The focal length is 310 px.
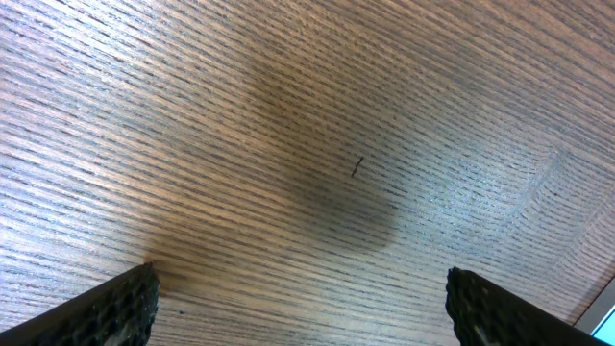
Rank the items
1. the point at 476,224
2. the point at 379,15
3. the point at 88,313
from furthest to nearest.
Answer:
the point at 476,224 → the point at 379,15 → the point at 88,313

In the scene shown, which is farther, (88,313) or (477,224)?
(477,224)

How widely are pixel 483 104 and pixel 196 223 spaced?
10.0 cm

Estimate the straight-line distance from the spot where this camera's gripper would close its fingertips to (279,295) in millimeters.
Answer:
20

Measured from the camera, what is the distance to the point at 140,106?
0.271 ft

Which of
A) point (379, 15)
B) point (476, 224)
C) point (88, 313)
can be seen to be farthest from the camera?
point (476, 224)

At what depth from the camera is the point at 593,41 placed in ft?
0.333

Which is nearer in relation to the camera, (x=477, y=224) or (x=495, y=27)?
(x=495, y=27)

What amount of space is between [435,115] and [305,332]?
9.1 cm

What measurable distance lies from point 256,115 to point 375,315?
0.089 metres

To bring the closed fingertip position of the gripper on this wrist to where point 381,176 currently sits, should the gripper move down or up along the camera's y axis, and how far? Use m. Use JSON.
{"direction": "up", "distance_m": 0.033}

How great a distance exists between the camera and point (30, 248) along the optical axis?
8.9cm

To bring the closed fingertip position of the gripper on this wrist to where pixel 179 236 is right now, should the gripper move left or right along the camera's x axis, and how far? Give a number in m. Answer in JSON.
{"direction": "left", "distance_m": 0.039}

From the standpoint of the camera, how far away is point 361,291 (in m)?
0.117

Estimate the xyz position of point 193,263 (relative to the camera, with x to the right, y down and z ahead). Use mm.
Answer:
(-37, 29, 100)

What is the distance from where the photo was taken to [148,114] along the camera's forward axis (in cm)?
8.4

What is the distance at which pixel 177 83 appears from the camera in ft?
0.270

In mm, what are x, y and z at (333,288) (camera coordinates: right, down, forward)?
(9, 42, 114)

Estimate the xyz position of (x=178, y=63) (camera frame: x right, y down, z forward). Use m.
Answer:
(-0.034, -0.029, 0.081)

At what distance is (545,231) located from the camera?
0.125 metres

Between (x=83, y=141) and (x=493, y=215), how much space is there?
0.137 meters

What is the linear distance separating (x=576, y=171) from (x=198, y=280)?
144 millimetres

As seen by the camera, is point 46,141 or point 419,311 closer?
point 46,141

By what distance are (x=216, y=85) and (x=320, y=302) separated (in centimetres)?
8.3

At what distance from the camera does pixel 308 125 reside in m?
0.093

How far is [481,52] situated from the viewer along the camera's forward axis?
0.095 m

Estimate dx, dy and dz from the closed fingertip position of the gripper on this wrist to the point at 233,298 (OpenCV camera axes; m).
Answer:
(-0.025, 0.009, 0.012)
